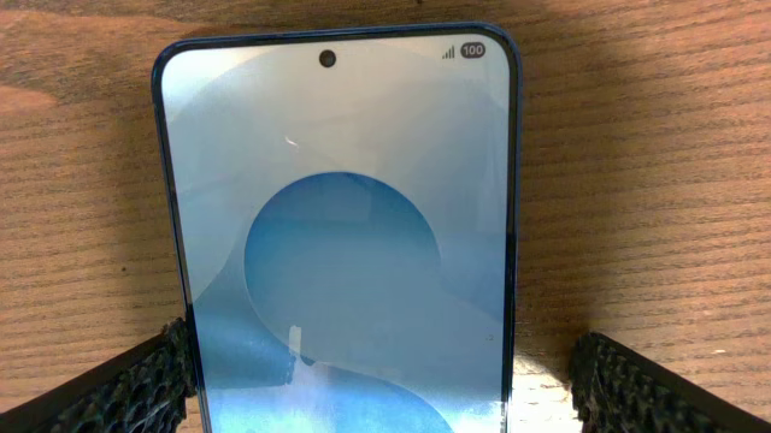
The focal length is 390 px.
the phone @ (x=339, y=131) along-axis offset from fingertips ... 0.009 m
